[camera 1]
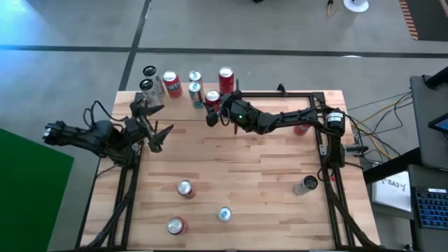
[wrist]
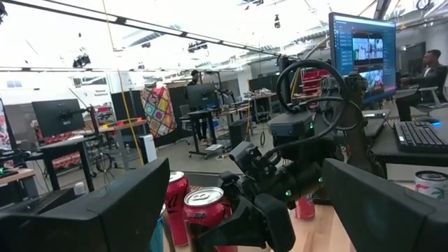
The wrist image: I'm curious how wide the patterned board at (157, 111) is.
0.70m.
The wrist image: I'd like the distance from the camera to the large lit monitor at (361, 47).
1.06m.
